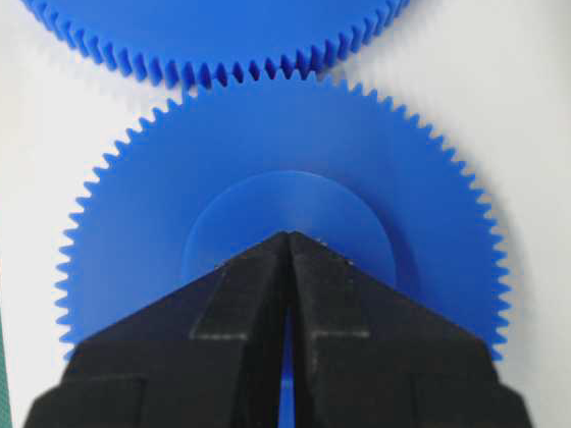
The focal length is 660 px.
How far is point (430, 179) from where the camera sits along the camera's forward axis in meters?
0.178

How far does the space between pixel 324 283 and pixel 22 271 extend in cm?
12.8

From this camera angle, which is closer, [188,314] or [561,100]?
[188,314]

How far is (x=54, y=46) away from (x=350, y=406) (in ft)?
0.597

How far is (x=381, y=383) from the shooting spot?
7.6 cm

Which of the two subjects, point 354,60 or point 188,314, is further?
point 354,60

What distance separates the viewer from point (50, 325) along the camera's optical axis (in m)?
0.199

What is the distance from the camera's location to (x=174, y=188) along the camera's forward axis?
17.7 cm

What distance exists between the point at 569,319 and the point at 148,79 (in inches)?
5.79

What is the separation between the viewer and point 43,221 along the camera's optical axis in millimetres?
205

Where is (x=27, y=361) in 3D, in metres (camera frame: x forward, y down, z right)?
(0.197, 0.044, -0.077)

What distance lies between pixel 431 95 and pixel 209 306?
0.435 feet

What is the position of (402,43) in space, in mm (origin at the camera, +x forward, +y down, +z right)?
(210, -54, 37)

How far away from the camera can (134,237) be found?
17.6cm

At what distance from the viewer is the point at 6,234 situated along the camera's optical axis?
0.673ft

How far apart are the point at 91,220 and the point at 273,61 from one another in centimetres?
6.6

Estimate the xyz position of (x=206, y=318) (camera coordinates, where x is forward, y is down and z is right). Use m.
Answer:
(0.092, 0.015, -0.011)

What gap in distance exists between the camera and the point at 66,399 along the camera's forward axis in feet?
0.231

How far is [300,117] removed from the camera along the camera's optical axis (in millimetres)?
179

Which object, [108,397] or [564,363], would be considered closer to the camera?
[108,397]
